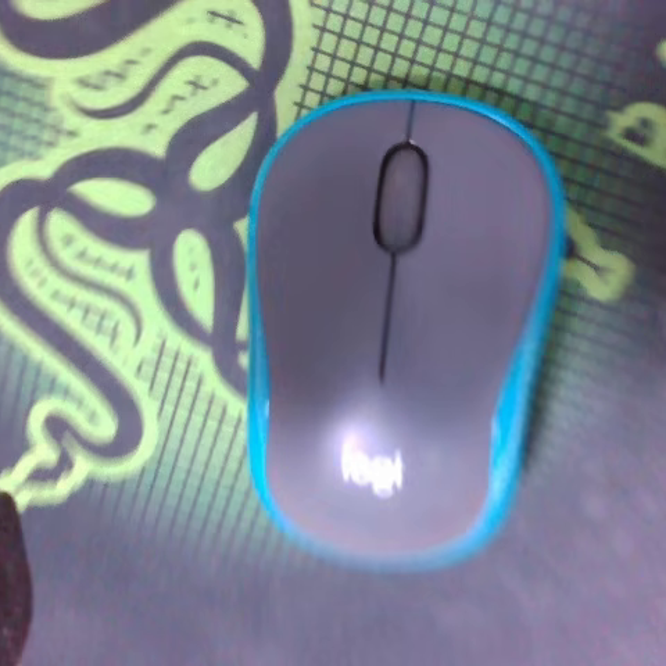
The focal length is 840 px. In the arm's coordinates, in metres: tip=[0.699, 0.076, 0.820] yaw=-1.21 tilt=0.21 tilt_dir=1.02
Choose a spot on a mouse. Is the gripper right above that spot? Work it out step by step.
Mouse: pixel (408, 239)
Where the gripper would land: (382, 456)
Gap right in the picture: about 0.005 m
Gap up in the picture: about 0.041 m
Picture right, in the arm's axes = (cos(yaw), sin(yaw)) = (cos(-1.21), sin(-1.21)) = (0.353, -0.936)
Picture up, in the arm's axes = (-sin(yaw), cos(yaw)) = (0.936, 0.353)
Move = gap right * picture right + gap up * picture up = 0.005 * (0.353, -0.936) + 0.041 * (0.936, 0.353) = (0.040, 0.010) m
Goal = tip + move = (0.699, 0.076) + (0.040, 0.010) = (0.739, 0.086) m
Distance to move = sqrt(0.040^2 + 0.010^2) = 0.041 m
Lined up (within 0.02 m)? 0.041 >= 0.02, so no
